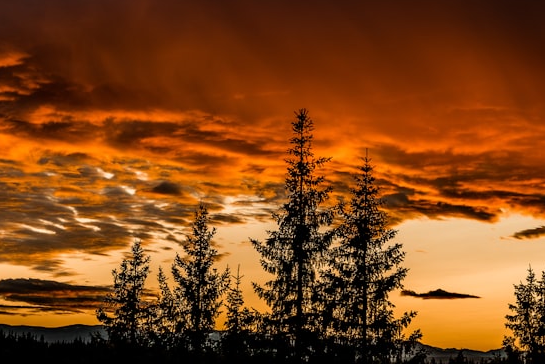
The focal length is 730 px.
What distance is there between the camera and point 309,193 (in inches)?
1598

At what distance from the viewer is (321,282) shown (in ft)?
135

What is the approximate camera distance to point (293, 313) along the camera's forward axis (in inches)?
1572

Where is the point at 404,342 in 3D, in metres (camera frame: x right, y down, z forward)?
(7.51, 9.13, 41.51)

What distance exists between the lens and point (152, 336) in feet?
87.4

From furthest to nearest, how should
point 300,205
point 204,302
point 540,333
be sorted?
1. point 540,333
2. point 204,302
3. point 300,205

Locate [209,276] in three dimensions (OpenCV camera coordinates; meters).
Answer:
(-4.23, 6.37, 49.97)

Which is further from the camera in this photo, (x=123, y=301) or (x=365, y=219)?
(x=123, y=301)

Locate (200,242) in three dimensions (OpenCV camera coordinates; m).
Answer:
(-4.86, 4.10, 50.12)

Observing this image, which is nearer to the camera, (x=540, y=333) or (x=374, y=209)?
(x=374, y=209)

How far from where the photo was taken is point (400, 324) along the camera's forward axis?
41866 millimetres

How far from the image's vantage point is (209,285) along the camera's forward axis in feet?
163

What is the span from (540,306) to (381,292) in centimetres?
2941

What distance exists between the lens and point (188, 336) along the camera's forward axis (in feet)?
121

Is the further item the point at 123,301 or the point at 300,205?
the point at 123,301

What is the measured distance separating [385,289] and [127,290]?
2038 centimetres

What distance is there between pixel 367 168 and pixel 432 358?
31946 millimetres

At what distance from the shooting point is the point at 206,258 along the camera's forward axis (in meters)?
49.7

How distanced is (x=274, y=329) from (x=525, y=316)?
36.1 m

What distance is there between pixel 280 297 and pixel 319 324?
3607 millimetres

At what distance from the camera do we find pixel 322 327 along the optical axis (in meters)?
37.1

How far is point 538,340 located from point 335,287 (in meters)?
30.6

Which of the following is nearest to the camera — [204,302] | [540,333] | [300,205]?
[300,205]
